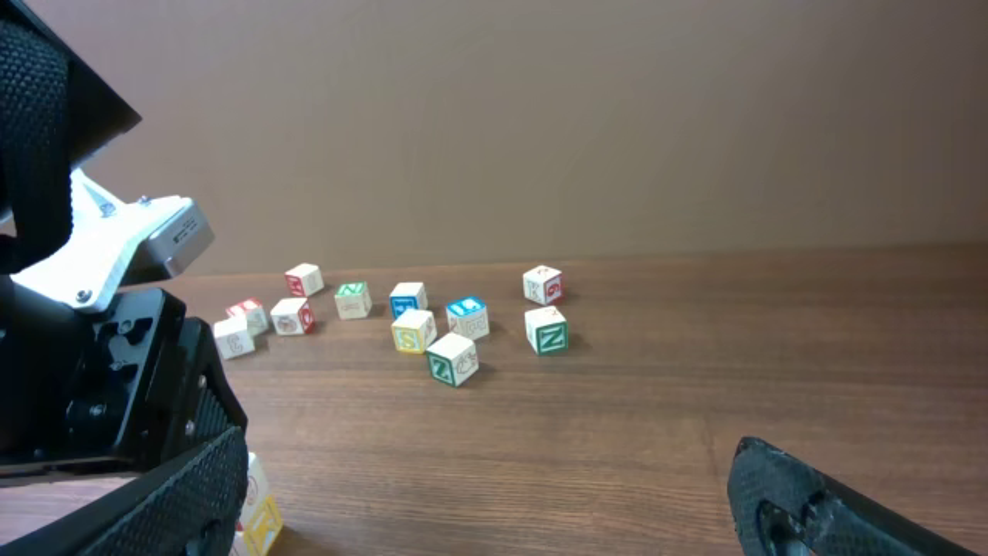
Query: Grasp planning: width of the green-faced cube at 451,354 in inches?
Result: roughly 1.8 in
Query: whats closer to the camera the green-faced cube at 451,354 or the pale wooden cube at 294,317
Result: the green-faced cube
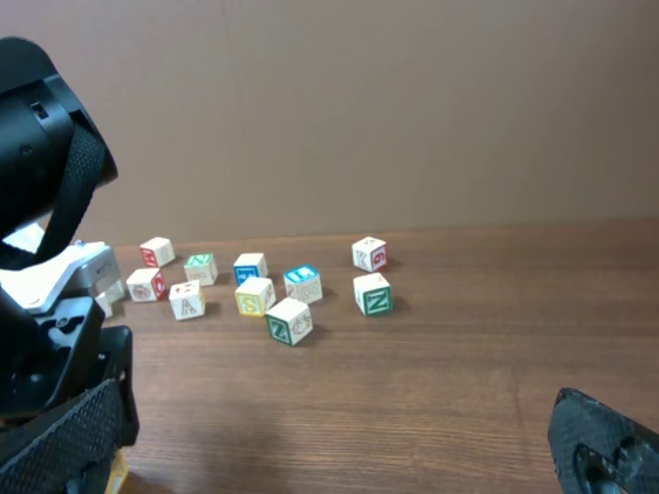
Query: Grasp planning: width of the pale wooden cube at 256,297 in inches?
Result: roughly 1.6 in
